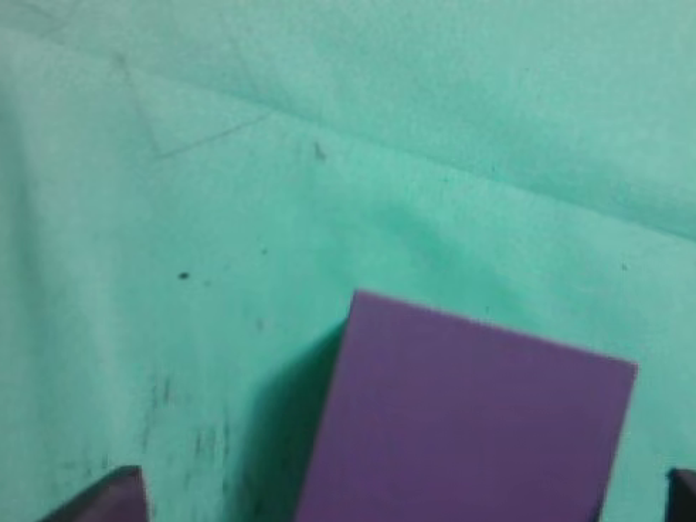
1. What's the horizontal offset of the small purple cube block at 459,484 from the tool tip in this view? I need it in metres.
0.012 metres right
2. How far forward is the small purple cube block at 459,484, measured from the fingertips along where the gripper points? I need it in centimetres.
0.9 centimetres
